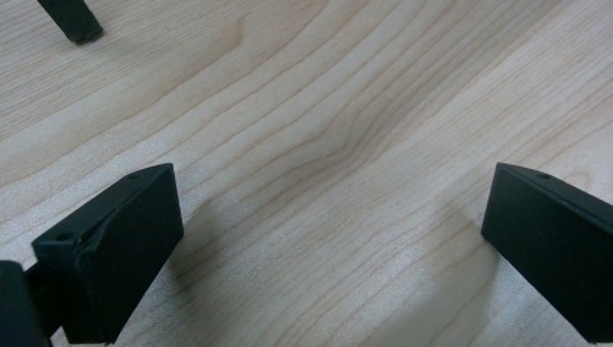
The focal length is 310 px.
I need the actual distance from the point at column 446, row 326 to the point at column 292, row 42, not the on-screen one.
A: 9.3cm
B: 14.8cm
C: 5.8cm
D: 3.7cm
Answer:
B
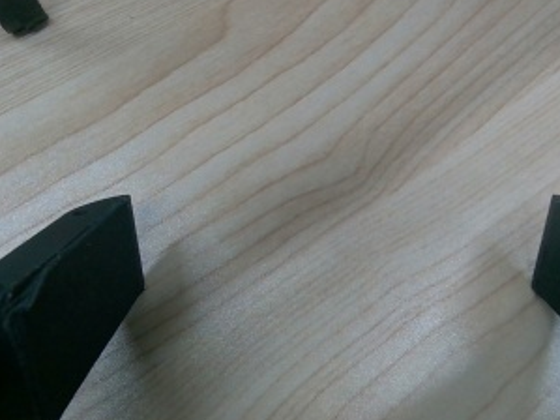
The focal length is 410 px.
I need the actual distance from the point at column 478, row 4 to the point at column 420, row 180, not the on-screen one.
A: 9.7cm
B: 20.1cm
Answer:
A
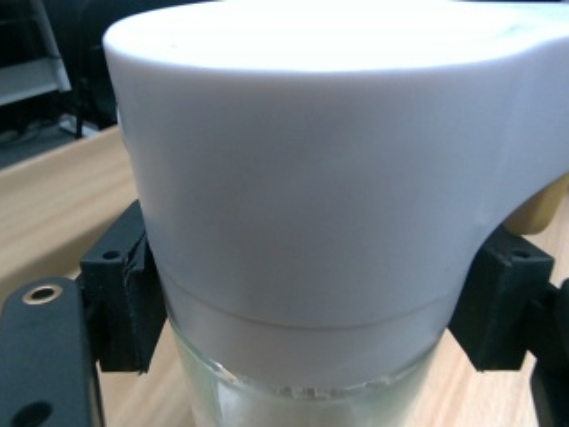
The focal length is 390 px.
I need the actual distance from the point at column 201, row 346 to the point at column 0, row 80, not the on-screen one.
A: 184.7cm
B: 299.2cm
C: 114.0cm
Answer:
A
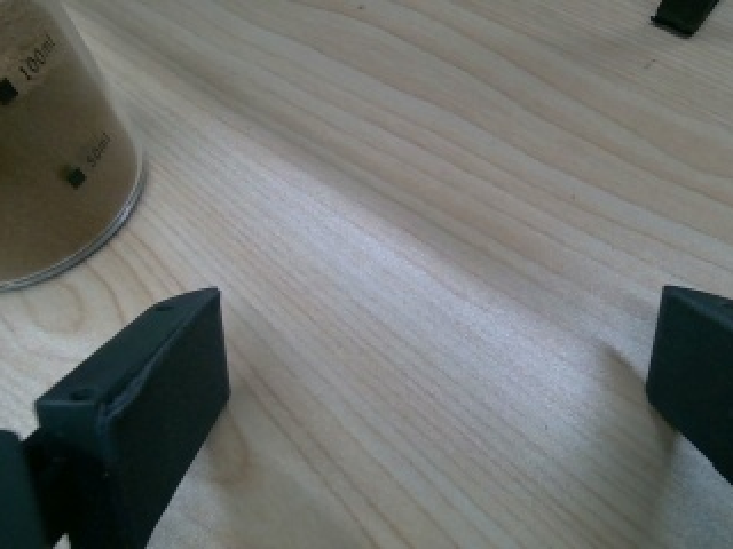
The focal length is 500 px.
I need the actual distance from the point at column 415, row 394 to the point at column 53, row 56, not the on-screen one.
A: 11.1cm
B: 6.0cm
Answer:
A
